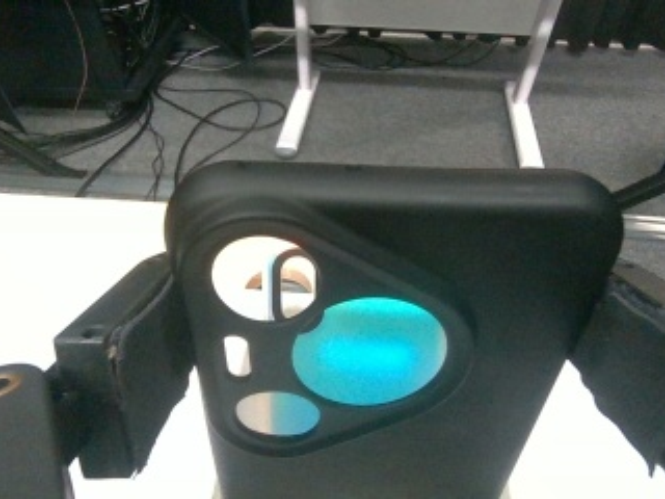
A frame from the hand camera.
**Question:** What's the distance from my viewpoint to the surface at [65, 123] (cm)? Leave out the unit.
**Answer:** 150.9

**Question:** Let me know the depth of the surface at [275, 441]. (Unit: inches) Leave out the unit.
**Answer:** 3.8

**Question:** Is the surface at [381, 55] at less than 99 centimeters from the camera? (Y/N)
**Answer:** N

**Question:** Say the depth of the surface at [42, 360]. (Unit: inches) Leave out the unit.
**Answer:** 10.7

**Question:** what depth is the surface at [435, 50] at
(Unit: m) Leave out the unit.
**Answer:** 1.864

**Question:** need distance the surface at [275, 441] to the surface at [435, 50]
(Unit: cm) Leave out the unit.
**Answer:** 201.7

